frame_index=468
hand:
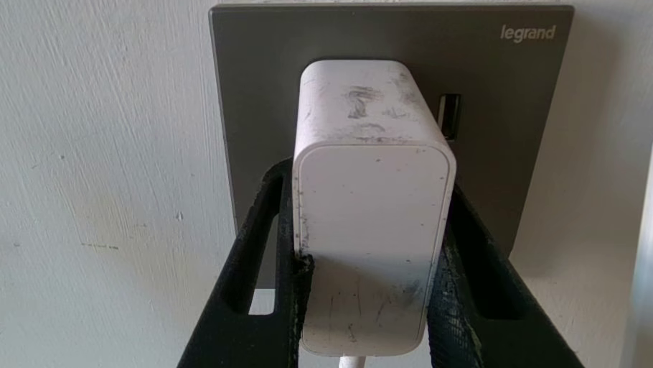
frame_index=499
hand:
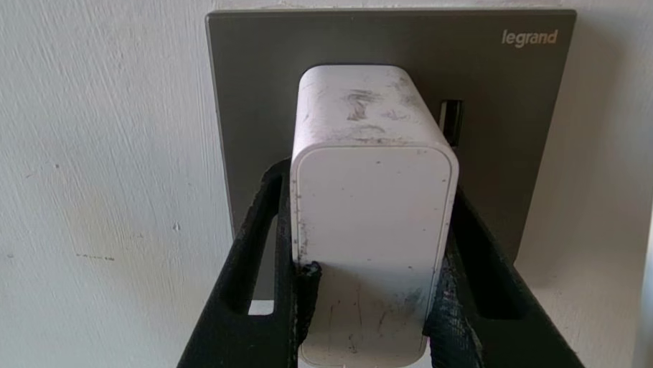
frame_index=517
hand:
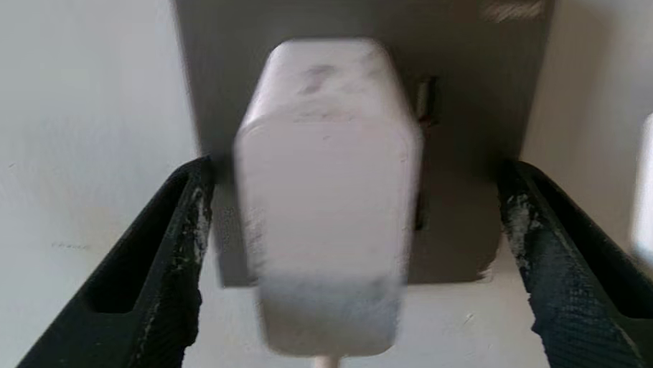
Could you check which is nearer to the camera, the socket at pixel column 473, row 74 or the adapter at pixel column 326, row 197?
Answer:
The adapter
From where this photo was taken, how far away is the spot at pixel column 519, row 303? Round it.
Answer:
About 18 cm
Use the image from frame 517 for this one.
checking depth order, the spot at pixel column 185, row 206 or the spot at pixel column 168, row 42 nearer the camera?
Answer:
The spot at pixel column 185, row 206
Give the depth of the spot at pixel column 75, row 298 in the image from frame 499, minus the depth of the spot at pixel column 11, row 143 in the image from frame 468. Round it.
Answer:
3 cm
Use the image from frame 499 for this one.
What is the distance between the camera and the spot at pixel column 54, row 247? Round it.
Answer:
About 16 cm
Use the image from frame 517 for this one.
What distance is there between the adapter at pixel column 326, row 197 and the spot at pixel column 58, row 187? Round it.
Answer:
About 11 cm
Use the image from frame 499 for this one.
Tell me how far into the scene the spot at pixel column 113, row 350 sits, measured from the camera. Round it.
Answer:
About 19 cm
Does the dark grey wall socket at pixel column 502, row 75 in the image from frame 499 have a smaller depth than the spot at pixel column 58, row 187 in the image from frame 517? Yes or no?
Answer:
Yes
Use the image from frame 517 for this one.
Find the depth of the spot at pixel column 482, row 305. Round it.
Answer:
About 18 cm
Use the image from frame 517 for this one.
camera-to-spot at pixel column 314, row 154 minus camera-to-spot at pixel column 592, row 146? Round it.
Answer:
About -6 cm
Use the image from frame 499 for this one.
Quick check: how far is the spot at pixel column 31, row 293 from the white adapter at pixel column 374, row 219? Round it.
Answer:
About 15 cm
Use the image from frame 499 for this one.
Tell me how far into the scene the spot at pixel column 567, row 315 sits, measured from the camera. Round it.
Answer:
About 18 cm
